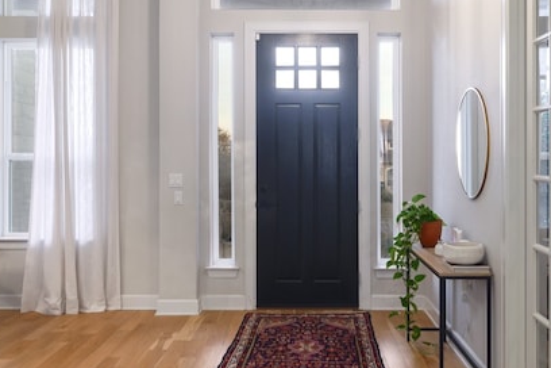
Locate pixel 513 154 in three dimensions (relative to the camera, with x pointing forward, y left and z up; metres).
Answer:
(2.66, -1.21, 0.15)

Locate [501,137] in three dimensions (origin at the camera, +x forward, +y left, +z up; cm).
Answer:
(275, -118, 24)

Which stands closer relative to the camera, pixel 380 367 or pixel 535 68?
pixel 535 68

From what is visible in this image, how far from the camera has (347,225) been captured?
4.72 m

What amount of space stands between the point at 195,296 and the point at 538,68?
10.7 feet

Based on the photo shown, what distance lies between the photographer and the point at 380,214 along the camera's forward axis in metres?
4.77

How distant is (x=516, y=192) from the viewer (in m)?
2.66

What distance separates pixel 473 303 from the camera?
335 centimetres

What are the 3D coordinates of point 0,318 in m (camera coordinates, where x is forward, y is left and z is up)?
(4.64, 2.29, -1.12)

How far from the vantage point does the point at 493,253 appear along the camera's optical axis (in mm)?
2921

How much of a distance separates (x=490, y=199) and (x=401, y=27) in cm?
225

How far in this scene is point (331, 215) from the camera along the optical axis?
15.5 feet

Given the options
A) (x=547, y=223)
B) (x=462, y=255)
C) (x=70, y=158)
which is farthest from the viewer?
(x=70, y=158)

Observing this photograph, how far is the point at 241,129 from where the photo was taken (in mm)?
4769

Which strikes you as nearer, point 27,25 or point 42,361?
point 42,361

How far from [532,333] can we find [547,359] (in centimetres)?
16

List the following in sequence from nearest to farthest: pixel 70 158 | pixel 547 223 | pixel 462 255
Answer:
pixel 547 223 < pixel 462 255 < pixel 70 158

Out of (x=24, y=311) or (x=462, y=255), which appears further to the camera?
(x=24, y=311)

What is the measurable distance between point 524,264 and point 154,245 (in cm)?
317

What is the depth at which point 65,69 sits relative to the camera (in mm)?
4681

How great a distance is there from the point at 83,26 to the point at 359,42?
7.89 ft

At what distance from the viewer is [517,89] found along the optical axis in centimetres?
266

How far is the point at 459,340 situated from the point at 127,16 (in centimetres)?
379
